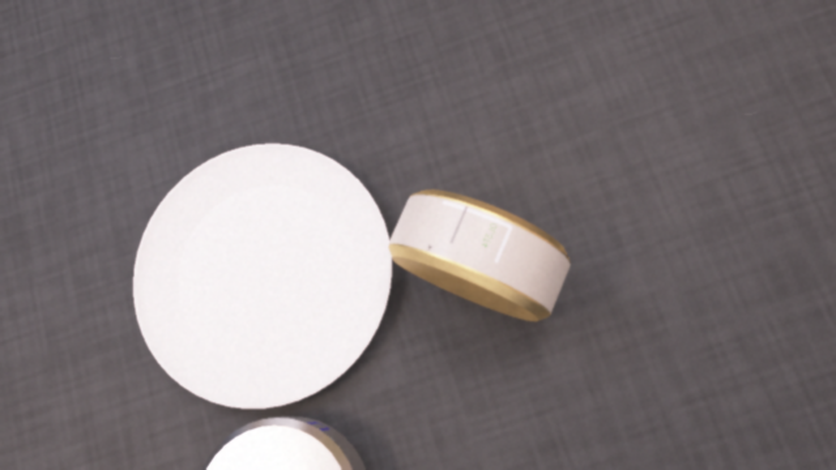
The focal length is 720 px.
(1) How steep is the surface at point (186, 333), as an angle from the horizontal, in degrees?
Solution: 19 degrees
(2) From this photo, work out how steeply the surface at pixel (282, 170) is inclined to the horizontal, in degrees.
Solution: 22 degrees
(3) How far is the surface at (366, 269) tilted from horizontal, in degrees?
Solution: 22 degrees
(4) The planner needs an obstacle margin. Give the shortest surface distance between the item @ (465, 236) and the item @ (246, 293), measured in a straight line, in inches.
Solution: 0.5 inches
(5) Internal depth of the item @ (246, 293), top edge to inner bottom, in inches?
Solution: 0.4 inches
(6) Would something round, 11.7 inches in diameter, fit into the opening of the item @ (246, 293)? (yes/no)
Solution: no
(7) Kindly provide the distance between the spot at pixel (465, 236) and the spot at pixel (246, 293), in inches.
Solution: 6.1 inches
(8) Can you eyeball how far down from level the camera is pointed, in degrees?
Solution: 75 degrees
